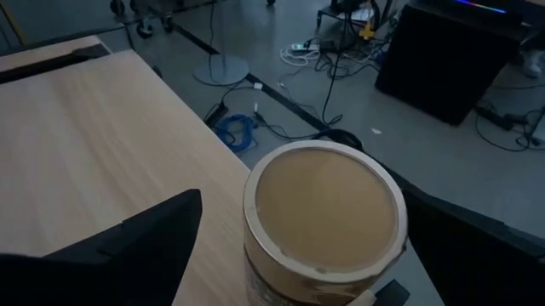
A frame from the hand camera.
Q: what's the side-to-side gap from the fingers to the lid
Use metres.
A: Right: 0.007 meters.
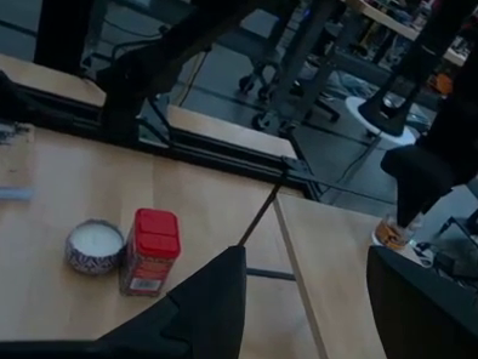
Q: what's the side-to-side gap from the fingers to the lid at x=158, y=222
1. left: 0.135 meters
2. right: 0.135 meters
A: 1.
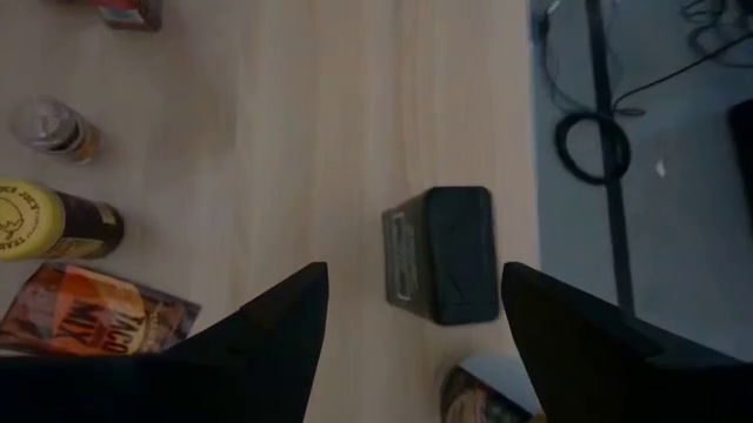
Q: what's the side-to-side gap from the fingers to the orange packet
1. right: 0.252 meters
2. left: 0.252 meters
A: 2.
